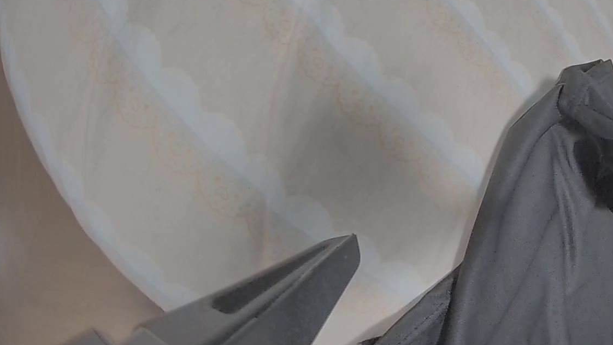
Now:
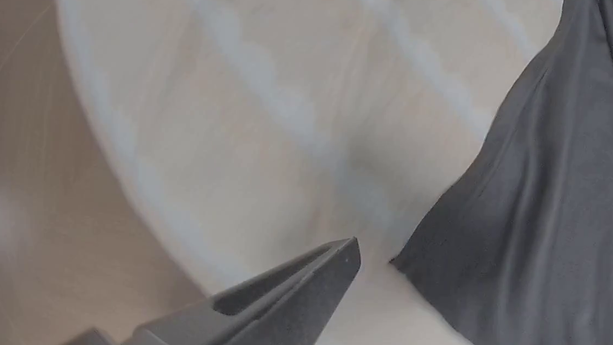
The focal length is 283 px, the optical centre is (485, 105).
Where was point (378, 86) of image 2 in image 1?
[310, 101]
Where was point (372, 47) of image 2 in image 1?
[301, 57]
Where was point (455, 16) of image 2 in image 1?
[398, 8]
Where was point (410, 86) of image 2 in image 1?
[346, 97]
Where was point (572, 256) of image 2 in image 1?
[534, 255]
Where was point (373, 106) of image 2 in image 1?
[307, 125]
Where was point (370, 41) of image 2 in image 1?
[298, 49]
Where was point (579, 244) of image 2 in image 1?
[541, 243]
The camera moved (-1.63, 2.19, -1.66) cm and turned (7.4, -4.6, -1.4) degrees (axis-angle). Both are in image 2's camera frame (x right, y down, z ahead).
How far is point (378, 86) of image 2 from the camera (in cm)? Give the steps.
In image 1: (310, 101)
Lens distortion: too large to triangulate
Estimated depth ≈ 14.1 cm
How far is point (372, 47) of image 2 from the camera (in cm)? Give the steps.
In image 1: (301, 57)
Lens distortion: too large to triangulate
Estimated depth ≈ 14.3 cm
